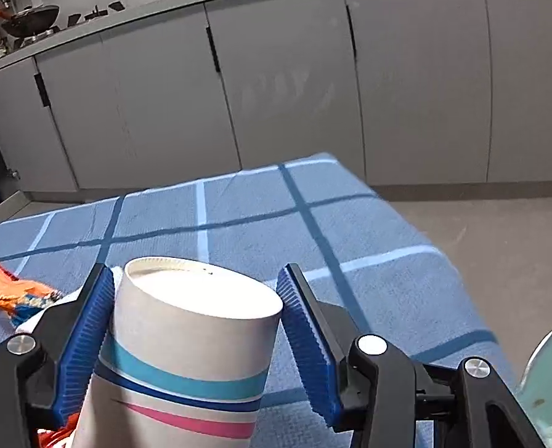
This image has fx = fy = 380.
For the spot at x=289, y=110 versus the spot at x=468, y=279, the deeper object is the spot at x=289, y=110.
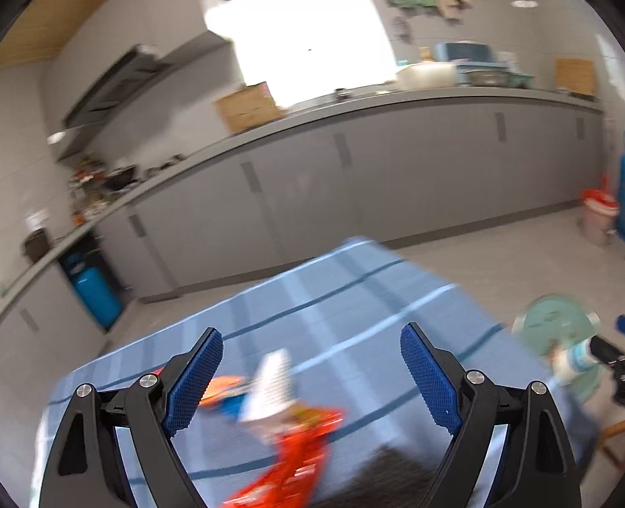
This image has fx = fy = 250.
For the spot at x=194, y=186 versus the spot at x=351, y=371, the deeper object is the spot at x=194, y=186.
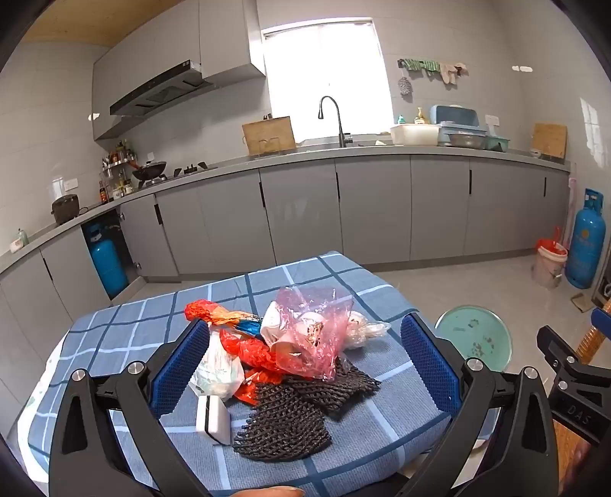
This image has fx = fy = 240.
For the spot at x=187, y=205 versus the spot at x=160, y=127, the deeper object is the spot at x=160, y=127.
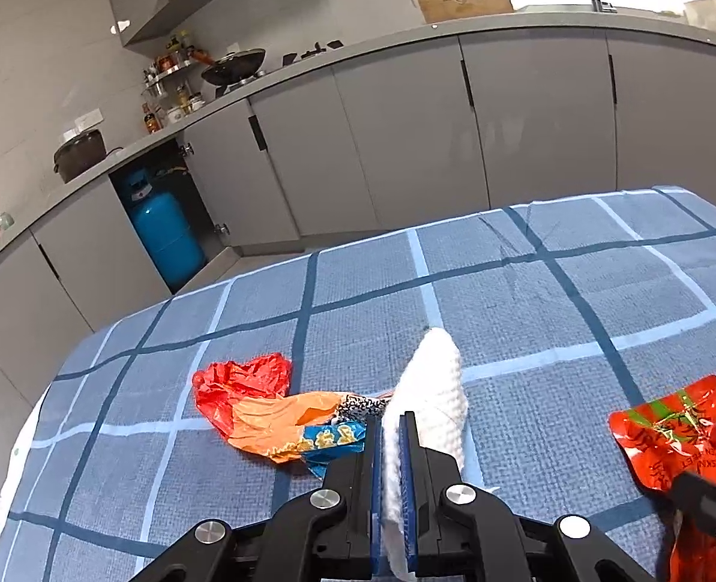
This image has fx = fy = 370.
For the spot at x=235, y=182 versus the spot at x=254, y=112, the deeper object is the spot at x=235, y=182.
